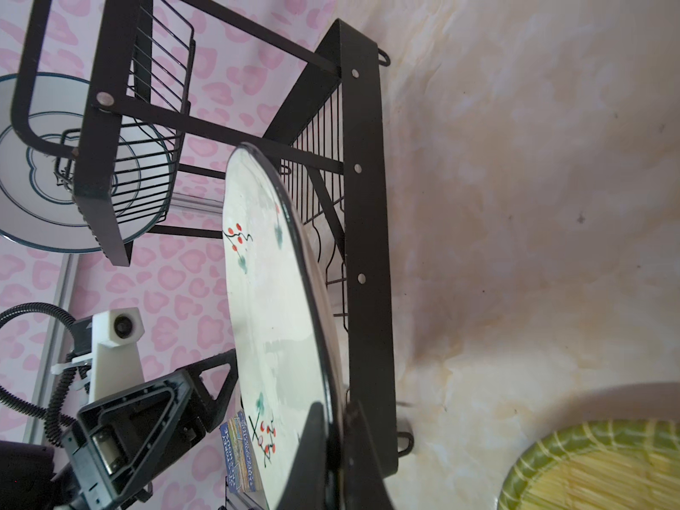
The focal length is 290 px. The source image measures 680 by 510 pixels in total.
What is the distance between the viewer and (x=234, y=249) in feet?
0.578

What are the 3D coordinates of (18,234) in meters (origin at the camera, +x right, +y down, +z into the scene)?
(-0.339, -0.020, 0.288)

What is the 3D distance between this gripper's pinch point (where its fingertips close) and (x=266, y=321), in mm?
73

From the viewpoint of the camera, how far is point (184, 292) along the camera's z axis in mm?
826

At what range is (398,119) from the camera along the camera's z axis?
0.991 feet

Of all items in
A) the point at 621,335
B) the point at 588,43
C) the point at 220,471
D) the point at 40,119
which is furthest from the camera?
the point at 220,471

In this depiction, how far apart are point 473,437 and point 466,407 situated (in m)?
0.018

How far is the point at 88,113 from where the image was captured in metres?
0.160

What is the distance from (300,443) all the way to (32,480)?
0.295 metres

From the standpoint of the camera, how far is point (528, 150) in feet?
0.636

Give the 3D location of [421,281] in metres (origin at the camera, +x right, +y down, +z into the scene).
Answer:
(0.072, 0.023, 0.256)

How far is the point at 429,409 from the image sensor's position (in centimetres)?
23.8

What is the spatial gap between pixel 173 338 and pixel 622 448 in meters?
0.880

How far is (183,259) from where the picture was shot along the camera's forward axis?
2.804 ft

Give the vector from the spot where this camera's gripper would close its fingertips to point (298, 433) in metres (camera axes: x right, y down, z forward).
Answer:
(-0.015, 0.026, 0.036)

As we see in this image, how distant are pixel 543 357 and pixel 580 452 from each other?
0.047 metres

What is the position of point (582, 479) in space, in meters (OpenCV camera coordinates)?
(0.120, 0.105, 0.144)

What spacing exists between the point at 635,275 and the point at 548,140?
0.088m

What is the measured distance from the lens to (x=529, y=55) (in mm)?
198

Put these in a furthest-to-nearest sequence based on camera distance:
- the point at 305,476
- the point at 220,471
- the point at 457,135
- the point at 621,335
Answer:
the point at 220,471, the point at 457,135, the point at 621,335, the point at 305,476

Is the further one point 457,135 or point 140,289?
point 140,289

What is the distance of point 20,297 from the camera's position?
0.633 metres

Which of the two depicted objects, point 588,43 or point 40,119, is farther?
point 40,119

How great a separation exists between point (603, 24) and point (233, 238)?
24.2 centimetres

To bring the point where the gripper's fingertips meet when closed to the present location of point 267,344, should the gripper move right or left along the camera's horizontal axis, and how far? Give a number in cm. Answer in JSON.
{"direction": "left", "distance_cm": 3.6}

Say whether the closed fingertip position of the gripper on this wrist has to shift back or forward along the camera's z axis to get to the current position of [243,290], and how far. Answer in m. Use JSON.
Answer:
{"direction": "forward", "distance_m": 0.083}

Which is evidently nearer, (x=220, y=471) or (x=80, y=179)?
(x=80, y=179)
